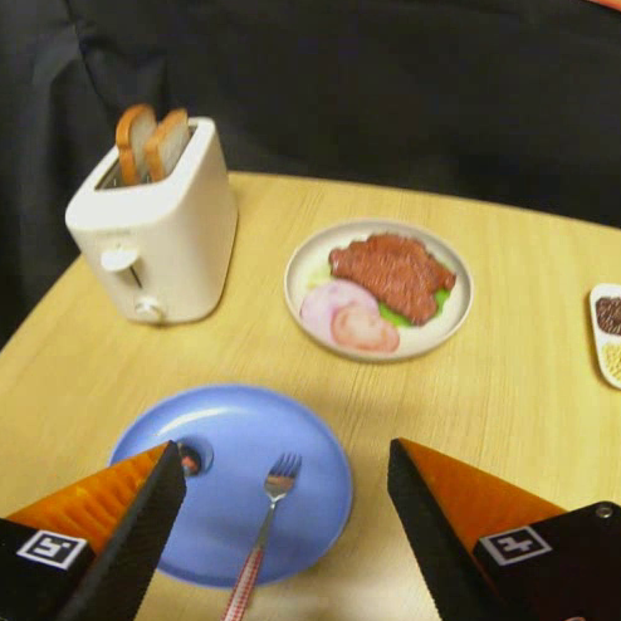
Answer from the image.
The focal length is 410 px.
Input: If every pixel's x were replaced by width minus x, which side would the white toaster land on, right or left?
Output: right
Input: If you pull the white toaster toward the centre of the photo, on which side of it are you, right or left?
Output: right
